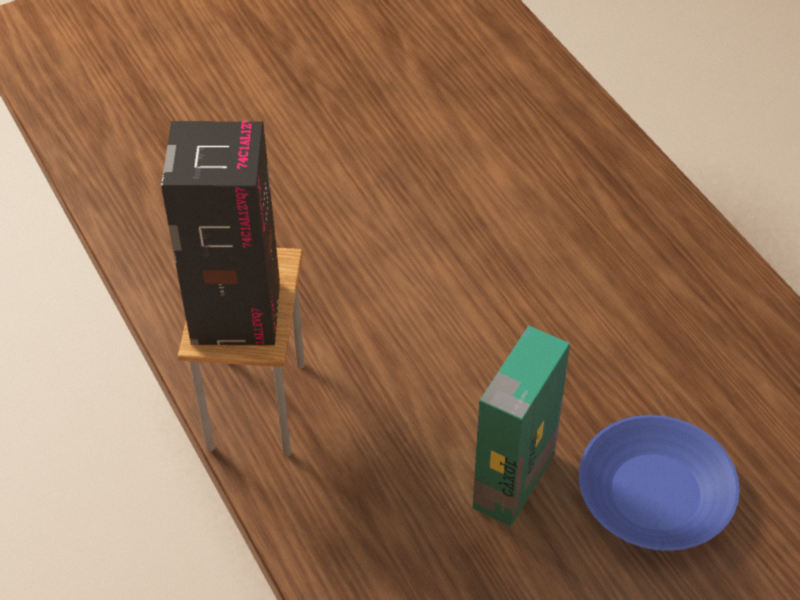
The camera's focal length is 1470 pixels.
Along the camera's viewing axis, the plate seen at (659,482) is 1.37 metres out.
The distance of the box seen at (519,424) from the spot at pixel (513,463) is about 0.06 metres.
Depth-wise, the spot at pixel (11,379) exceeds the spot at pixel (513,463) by 0.97 metres.
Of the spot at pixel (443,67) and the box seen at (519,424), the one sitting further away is the spot at pixel (443,67).
